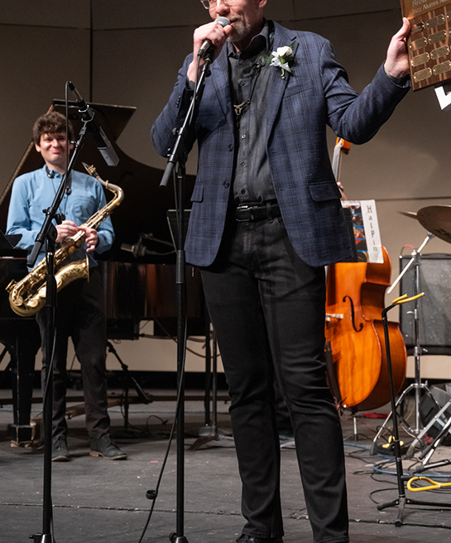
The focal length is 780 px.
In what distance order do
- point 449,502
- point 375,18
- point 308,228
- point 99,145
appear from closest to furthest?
point 308,228 → point 99,145 → point 449,502 → point 375,18

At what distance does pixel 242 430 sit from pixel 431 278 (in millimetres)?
3313

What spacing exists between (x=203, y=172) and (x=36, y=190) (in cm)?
220

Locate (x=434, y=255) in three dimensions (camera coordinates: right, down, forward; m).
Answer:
(1.42, -0.11, 5.25)

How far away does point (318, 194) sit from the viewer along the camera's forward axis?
2055mm

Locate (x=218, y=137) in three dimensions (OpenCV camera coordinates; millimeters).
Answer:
(-21, -378, 2193)

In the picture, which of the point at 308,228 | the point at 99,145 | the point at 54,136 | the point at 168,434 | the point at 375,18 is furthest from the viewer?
the point at 375,18

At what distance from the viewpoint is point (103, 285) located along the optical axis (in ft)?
13.9

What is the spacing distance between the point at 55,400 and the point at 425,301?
257 cm

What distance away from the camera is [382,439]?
4.72 metres

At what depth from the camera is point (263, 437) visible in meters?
2.19

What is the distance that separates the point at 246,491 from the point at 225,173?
0.90m

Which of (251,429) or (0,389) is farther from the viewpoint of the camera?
(0,389)

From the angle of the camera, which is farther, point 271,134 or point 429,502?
point 429,502

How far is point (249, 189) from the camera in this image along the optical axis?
214cm

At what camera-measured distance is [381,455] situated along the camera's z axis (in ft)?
13.7

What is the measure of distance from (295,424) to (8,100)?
20.8 feet

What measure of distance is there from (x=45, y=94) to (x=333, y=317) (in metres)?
4.45

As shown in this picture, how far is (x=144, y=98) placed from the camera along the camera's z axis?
7.75m

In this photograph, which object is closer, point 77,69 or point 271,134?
point 271,134

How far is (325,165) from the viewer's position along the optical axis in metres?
2.12

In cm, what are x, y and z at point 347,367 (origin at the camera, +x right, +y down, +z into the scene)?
(69, 54, 439)

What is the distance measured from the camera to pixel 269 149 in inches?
82.7
